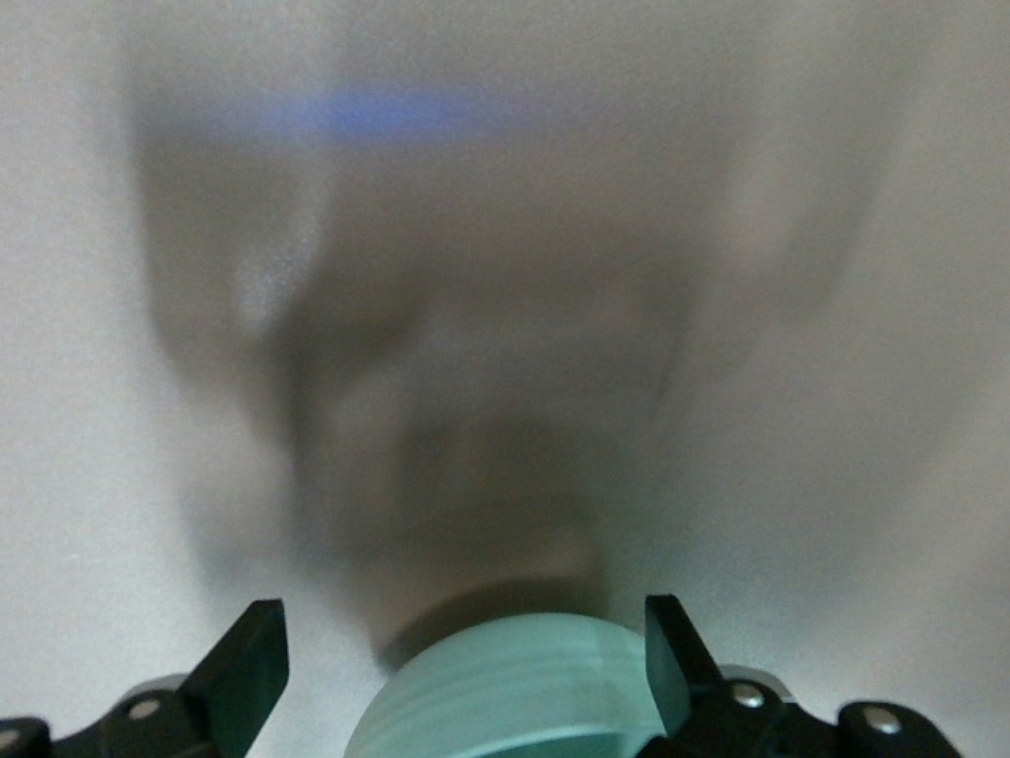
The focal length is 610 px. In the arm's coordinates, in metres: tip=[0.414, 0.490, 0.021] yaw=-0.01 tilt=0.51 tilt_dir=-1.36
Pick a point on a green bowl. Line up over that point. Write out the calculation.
Green bowl: pixel (505, 695)
Going straight down, the gripper lands at: (462, 539)
Offset right in the image ≈ 0.007 m
Offset up in the image ≈ -0.013 m
Image right, in the arm's axes = (cos(yaw), sin(yaw)) = (cos(-0.01), sin(-0.01)) = (1.000, -0.010)
Image up, in the arm's axes = (-sin(yaw), cos(yaw)) = (0.010, 1.000)
Move = offset right × image right + offset up × image up = 0.007 × (1.000, -0.010) + (-0.013) × (0.010, 1.000) = (0.007, -0.013) m
New position = tip + move = (0.414, 0.490) + (0.007, -0.013) = (0.421, 0.477) m
Length of the move = √(0.007² + (-0.013)²) = 0.015 m
Lined up already (within 0.02 m)? 0.015 < 0.02, so yes
